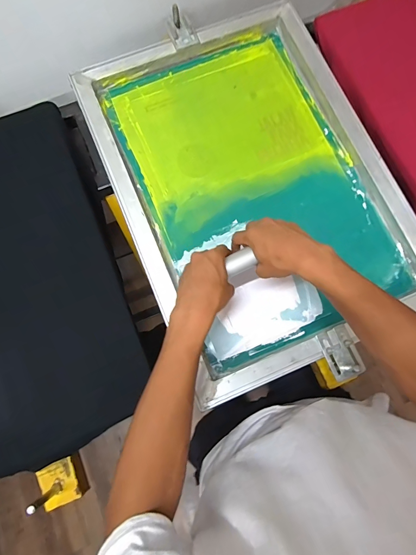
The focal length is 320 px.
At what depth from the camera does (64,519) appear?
124.9 centimetres

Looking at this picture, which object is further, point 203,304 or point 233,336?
point 233,336

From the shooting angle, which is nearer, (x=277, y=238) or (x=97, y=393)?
(x=277, y=238)

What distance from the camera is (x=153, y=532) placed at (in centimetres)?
26.1

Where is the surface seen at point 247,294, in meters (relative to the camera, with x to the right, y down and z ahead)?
(0.069, 0.031, 0.552)

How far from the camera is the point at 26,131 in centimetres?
64.1

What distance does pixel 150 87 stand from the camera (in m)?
0.662

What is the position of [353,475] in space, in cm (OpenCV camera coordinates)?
(12.5, 16.9, 26.1)

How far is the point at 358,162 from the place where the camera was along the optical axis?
0.600 metres

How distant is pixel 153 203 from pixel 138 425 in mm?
401

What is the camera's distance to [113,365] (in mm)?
623

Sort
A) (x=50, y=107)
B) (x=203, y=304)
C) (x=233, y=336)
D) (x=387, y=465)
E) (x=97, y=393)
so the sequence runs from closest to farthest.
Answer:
(x=387, y=465) < (x=203, y=304) < (x=233, y=336) < (x=97, y=393) < (x=50, y=107)

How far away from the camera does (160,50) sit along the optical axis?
659 mm

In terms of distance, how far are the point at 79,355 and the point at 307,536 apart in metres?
0.480

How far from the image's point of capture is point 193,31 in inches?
25.83

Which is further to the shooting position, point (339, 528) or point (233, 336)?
point (233, 336)

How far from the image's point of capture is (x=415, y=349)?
0.333 m

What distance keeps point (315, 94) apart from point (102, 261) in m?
0.524

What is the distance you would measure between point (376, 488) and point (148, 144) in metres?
0.624

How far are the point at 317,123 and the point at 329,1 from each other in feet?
2.039

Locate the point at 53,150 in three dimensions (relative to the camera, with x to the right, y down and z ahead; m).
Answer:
(-0.295, -0.242, 0.629)

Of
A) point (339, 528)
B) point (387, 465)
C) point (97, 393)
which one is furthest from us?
point (97, 393)

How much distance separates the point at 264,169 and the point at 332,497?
52.4 centimetres
